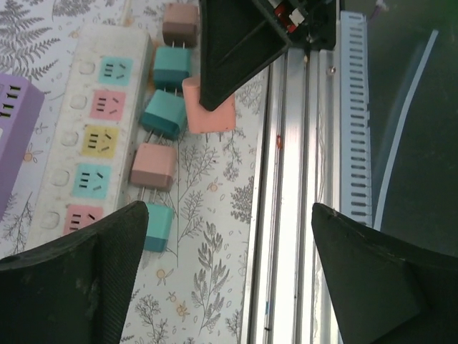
**Question:** What's the distance to the aluminium rail located at (286, 179) from the camera position?
**Answer:** 32.8 centimeters.

**Question:** Should the hand be moved left or right to match up with the aluminium rail located at (286, 179)?
**Answer:** From what I can see, right.

